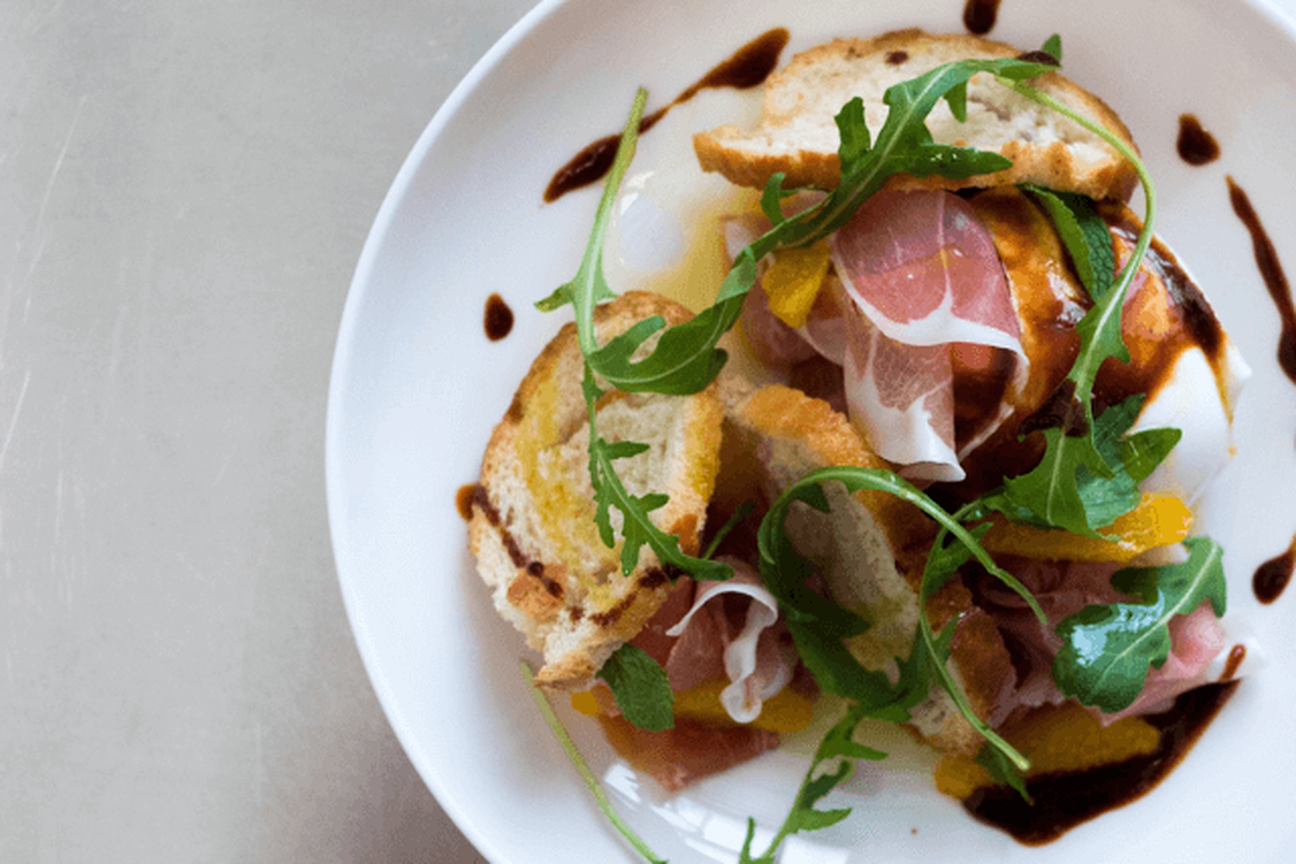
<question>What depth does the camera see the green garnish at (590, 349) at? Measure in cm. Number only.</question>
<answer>25.0</answer>
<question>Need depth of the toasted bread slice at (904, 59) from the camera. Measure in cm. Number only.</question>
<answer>27.8</answer>
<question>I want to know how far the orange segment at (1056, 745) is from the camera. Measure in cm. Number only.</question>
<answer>27.9</answer>
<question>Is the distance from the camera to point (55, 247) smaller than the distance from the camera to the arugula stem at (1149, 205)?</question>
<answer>no</answer>
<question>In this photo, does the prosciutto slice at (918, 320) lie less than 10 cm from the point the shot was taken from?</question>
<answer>no</answer>
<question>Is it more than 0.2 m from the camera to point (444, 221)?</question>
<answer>yes</answer>
